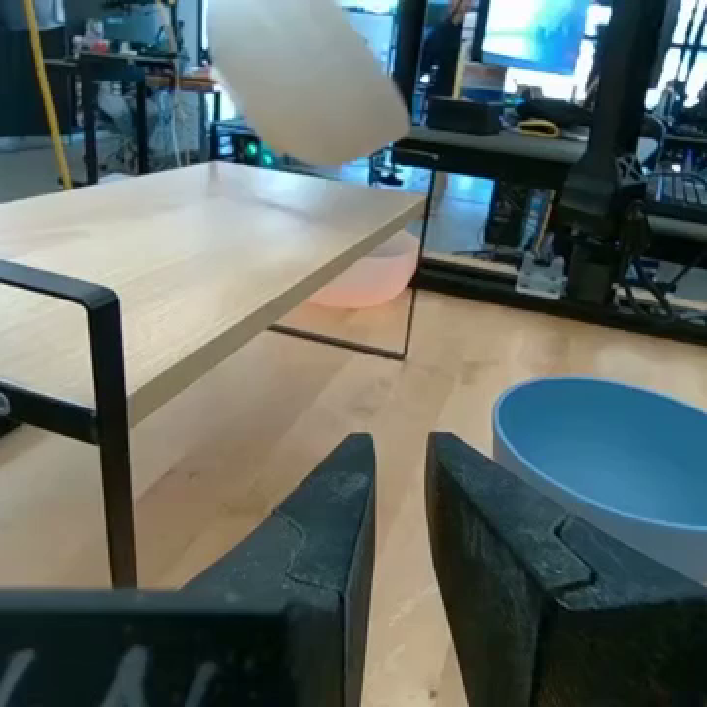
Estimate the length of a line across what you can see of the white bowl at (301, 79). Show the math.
Physical span ≈ 8.7 cm
Edges: (236, 111), (360, 34)
Apparent span = sqrt((360 - 236)^2 + (111 - 34)^2) = 146 px
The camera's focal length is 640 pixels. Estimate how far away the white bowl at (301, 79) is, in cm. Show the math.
Depth = focal length * physical span / apparent span = 640 * 8.7 / 146 = 38.1 cm
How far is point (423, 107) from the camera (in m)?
1.15
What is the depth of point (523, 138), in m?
1.12
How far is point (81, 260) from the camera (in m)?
0.31
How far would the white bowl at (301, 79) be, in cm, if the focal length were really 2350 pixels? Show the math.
Depth = focal length * physical span / apparent span = 2350 * 8.7 / 146 = 140.0 cm
